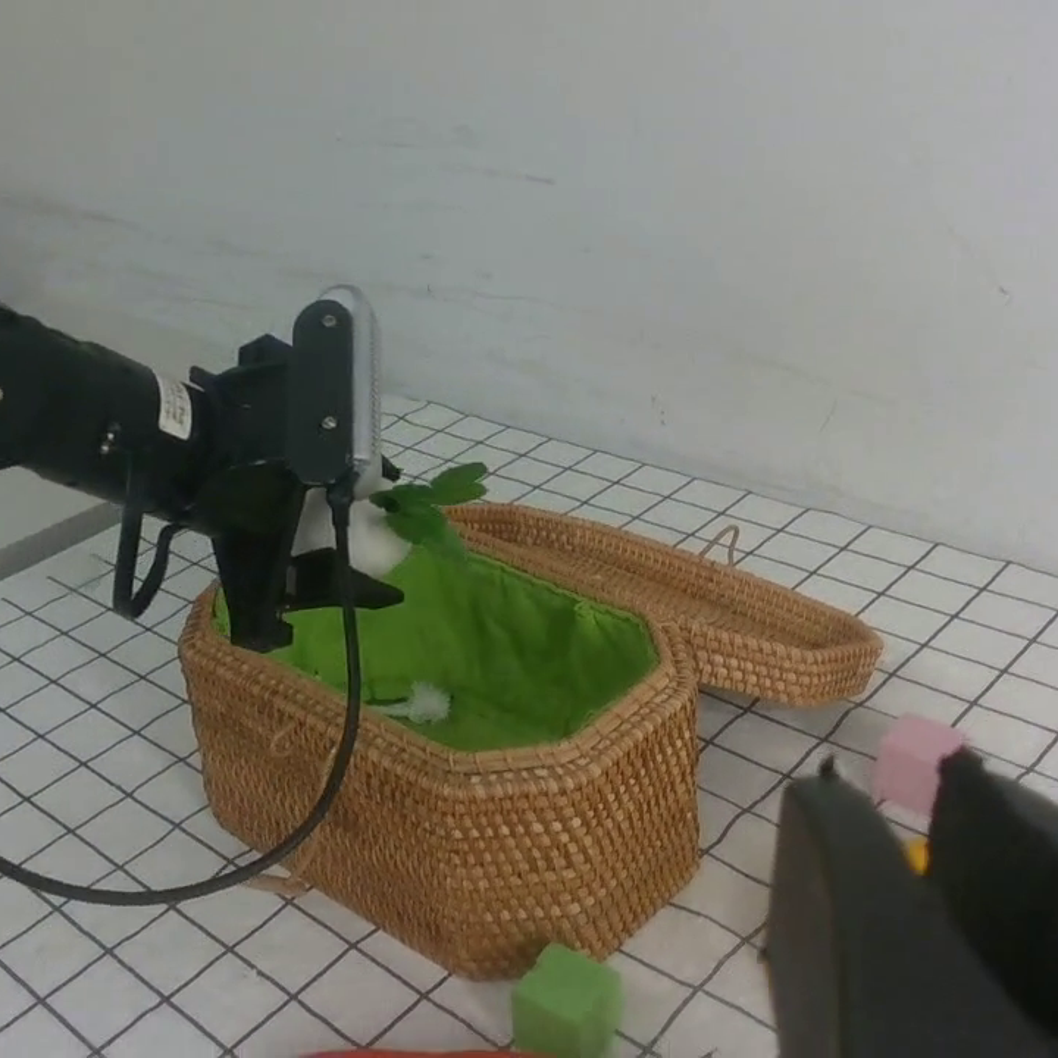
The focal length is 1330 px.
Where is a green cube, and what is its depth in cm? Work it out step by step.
Position in the image: (570, 1001)
Opposite edges: (512, 1000), (622, 1000)
Apparent size = 622 - 512 = 110 px
True size: about 4.9 cm
Depth = focal length * true size / apparent size = 1330 * 4.9 / 110 = 59.2 cm
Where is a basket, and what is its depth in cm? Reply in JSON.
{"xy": [786, 651], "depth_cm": 69.5}
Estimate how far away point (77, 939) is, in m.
0.693
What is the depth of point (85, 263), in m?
1.560
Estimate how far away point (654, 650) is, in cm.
64.4
